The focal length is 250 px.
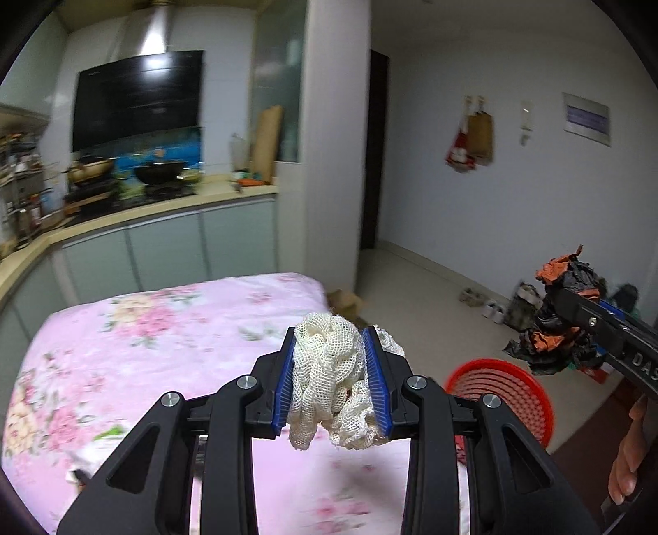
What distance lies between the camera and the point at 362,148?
105.2 centimetres

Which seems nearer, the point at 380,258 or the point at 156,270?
the point at 156,270

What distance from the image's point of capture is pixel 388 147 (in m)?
2.198

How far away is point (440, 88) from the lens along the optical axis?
5.037ft

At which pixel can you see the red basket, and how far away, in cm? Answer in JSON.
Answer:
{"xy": [506, 390], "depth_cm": 33.2}

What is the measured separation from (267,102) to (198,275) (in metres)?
0.986

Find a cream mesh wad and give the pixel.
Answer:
[330,383]

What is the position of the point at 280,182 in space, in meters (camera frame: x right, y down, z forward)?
(-0.231, -0.429, 1.133)

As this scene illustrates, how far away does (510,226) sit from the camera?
1.484 meters

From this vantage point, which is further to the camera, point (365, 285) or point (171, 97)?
point (365, 285)

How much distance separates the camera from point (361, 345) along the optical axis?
10.7 cm

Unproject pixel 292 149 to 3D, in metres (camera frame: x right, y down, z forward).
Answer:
(-0.161, -0.538, 1.005)

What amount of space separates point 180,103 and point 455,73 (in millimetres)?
2007

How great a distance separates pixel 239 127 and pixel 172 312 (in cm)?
147.6

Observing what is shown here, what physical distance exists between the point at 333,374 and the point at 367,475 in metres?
0.191

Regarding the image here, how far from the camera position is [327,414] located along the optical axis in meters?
0.085

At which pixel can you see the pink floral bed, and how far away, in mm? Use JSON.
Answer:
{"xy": [165, 329], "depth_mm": 362}

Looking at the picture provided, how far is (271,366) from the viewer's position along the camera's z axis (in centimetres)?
8.3

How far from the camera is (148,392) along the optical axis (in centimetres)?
24.8

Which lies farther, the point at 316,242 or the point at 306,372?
the point at 316,242
